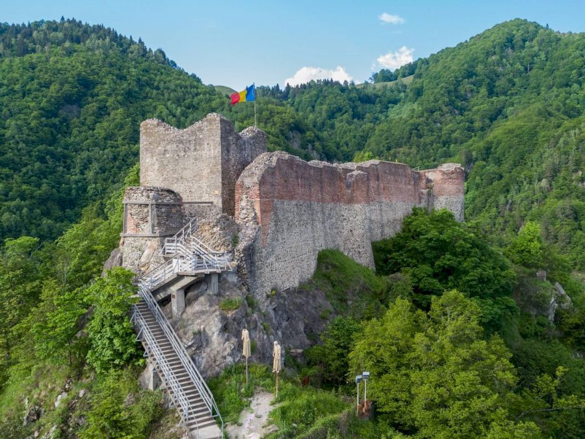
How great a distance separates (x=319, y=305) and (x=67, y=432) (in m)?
12.9

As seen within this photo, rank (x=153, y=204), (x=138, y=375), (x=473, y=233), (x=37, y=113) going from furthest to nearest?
(x=37, y=113) > (x=473, y=233) > (x=153, y=204) > (x=138, y=375)

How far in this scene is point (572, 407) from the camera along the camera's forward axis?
2358 cm

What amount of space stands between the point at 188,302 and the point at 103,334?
306 cm

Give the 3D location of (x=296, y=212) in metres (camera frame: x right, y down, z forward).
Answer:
(0.19, -0.35, 23.30)

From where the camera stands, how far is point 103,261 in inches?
1042

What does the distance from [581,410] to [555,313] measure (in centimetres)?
1524

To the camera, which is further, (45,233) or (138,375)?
(45,233)

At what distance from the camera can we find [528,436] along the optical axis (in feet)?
50.4

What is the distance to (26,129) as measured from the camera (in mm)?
61594

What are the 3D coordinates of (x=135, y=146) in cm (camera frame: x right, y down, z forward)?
(-2394, -1110, 6550)

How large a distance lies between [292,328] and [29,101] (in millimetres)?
66592

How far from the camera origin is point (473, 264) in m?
31.1

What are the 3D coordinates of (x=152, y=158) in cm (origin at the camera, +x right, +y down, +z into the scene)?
(-728, -318, 2233)

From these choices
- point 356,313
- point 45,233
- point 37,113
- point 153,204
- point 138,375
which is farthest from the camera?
point 37,113

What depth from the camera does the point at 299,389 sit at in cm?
1484

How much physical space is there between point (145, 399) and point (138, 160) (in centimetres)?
5373

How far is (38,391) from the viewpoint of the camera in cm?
1591

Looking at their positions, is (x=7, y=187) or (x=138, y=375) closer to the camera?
(x=138, y=375)

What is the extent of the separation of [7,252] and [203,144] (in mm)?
16999

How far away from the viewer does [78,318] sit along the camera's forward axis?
16.2m

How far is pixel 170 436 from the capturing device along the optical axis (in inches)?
489

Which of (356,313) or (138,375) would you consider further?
(356,313)
